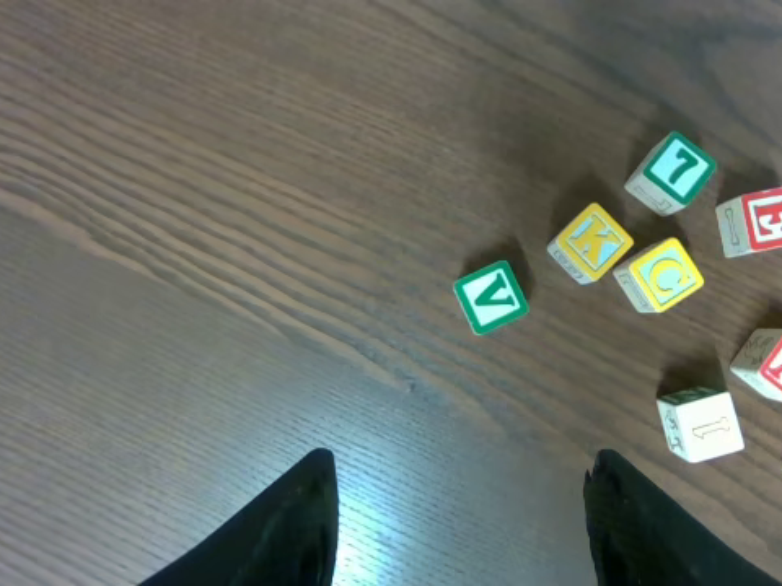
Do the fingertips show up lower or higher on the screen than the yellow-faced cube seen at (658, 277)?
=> Lower
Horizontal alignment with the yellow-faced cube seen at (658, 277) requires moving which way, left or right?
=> Right
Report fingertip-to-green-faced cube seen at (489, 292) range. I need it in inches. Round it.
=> 7 in
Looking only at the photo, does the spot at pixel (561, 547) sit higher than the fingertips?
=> No
